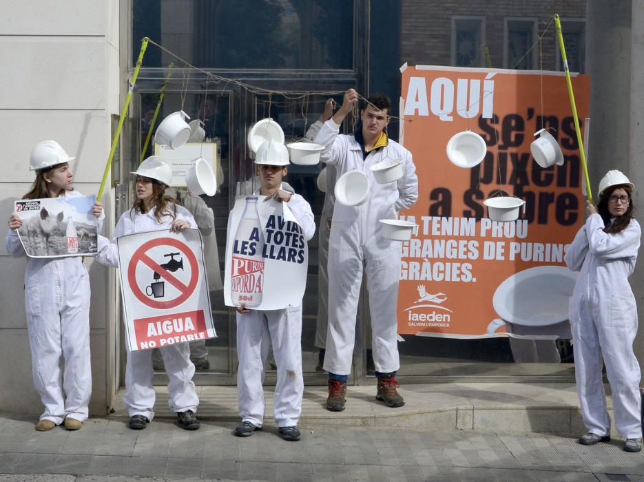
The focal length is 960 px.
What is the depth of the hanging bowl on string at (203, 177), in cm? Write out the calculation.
Edge pixels: (201, 157), (201, 195)
Actual size ~ 25.9 cm
Apparent size = 195 - 157 = 38 px
Distance from the camera = focal length * actual size / apparent size = 960 * 25.9 / 38 = 654.3 cm
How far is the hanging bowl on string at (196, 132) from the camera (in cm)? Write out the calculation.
Edge pixels: (197, 118), (197, 142)
Actual size ~ 18.4 cm
Apparent size = 142 - 118 = 24 px
Distance from the camera = focal length * actual size / apparent size = 960 * 18.4 / 24 = 736.0 cm
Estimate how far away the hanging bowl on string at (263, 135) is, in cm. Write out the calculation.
Edge pixels: (247, 142), (283, 131)
Actual size ~ 27.1 cm
Apparent size = sqrt((283 - 247)**2 + (142 - 131)**2) = 38 px
Distance from the camera = focal length * actual size / apparent size = 960 * 27.1 / 38 = 684.6 cm
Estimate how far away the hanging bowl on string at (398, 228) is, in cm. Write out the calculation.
Edge pixels: (379, 221), (416, 224)
Actual size ~ 25.0 cm
Apparent size = sqrt((416 - 379)**2 + (224 - 221)**2) = 37 px
Distance from the camera = focal length * actual size / apparent size = 960 * 25.0 / 37 = 648.6 cm
